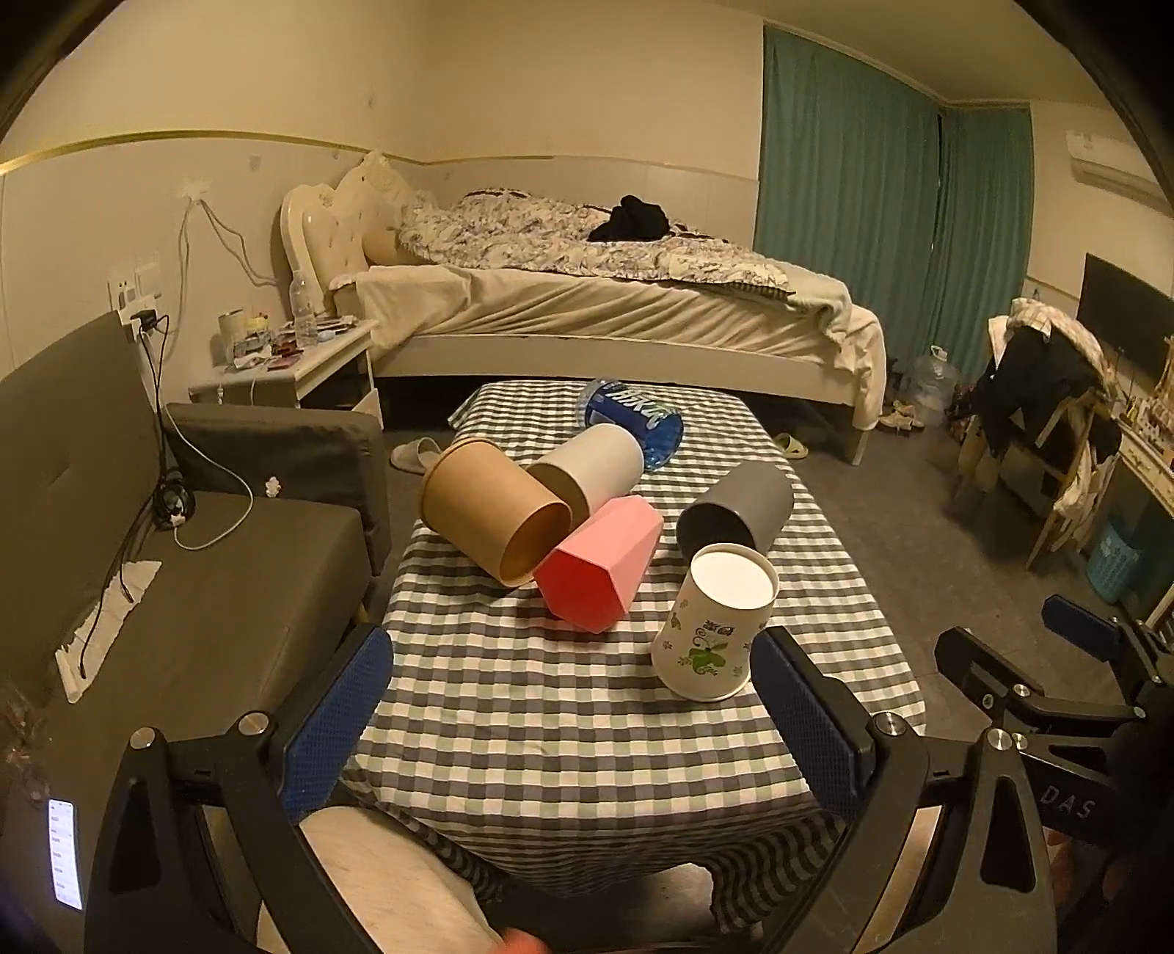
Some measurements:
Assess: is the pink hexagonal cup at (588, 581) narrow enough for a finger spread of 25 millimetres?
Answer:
No
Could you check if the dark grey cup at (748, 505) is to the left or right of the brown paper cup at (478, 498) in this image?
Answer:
Right
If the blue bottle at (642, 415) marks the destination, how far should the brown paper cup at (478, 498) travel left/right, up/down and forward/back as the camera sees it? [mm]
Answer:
Right by 134 millimetres, up by 84 millimetres, forward by 136 millimetres
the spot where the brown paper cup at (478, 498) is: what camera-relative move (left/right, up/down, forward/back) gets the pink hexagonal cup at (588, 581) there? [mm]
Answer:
Left by 74 millimetres, up by 52 millimetres, forward by 26 millimetres
